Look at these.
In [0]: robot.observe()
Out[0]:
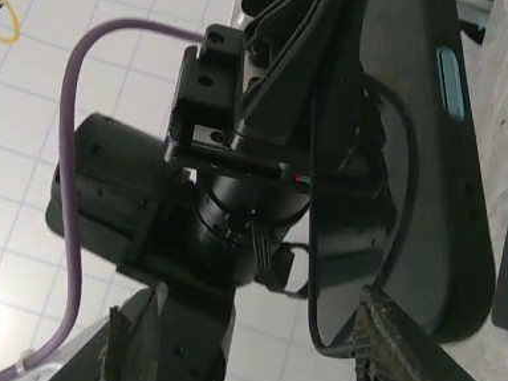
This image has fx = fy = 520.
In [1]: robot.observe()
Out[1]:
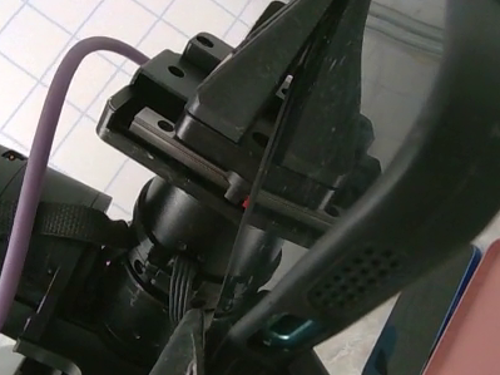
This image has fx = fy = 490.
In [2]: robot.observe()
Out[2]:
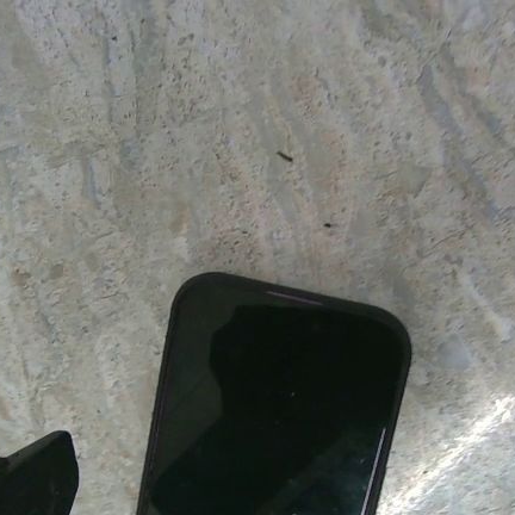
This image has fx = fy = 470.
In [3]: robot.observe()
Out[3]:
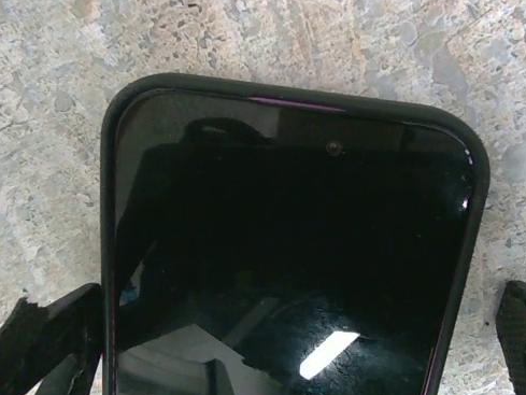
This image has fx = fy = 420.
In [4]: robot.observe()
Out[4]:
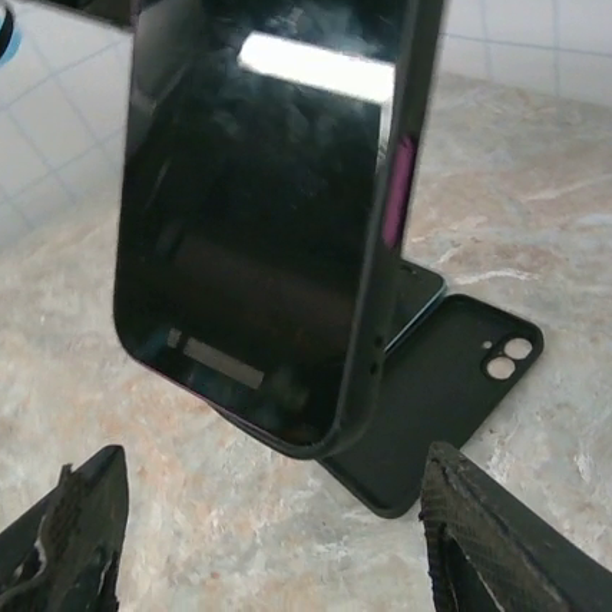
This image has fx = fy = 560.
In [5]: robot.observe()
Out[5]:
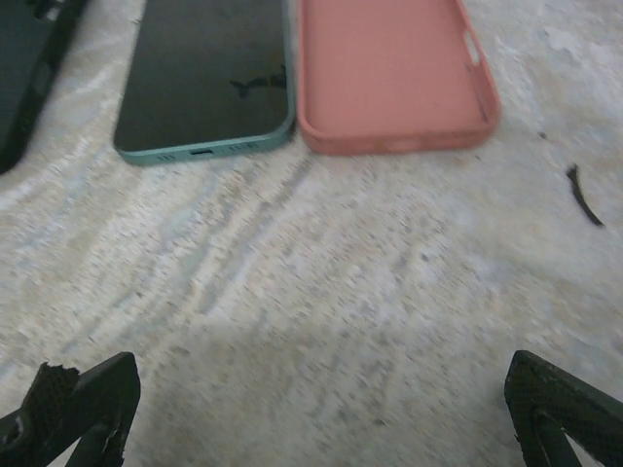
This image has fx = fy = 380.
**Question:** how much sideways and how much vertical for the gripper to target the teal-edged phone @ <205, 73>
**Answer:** Just 49 mm to the left and 64 mm up.

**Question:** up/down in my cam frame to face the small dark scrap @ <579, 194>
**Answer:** I'd say up.

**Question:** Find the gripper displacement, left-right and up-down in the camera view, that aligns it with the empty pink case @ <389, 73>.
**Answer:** Shift it 29 mm to the right and 63 mm up.

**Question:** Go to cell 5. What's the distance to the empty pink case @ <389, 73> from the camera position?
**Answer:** About 165 mm from the camera.

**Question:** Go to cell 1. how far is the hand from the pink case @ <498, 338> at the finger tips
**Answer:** About 326 mm from the pink case @ <498, 338>.

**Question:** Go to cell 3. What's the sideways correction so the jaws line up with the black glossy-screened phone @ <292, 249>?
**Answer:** Something like 3 mm to the left.

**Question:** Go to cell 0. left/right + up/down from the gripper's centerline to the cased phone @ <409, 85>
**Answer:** 36 mm to the right and 27 mm up.

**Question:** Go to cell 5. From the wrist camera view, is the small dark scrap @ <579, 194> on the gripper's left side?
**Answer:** Nope

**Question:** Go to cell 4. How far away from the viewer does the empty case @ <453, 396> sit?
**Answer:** I'd say 337 mm.

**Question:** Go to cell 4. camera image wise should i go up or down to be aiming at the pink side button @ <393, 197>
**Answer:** I'd say up.

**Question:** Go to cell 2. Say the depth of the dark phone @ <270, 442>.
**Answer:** Looks like 150 mm.

